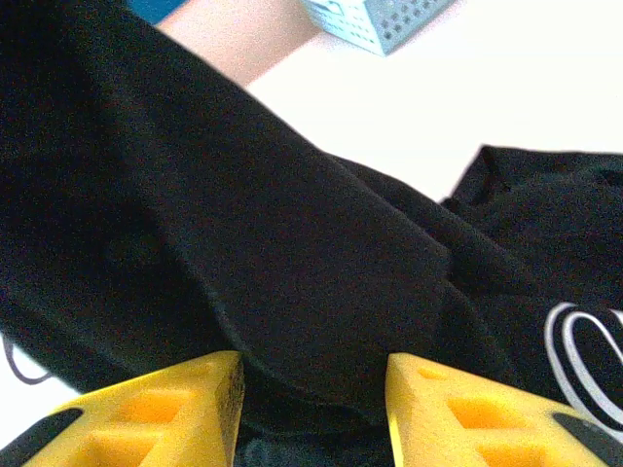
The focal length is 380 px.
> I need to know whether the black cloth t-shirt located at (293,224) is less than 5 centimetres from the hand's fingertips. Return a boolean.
True
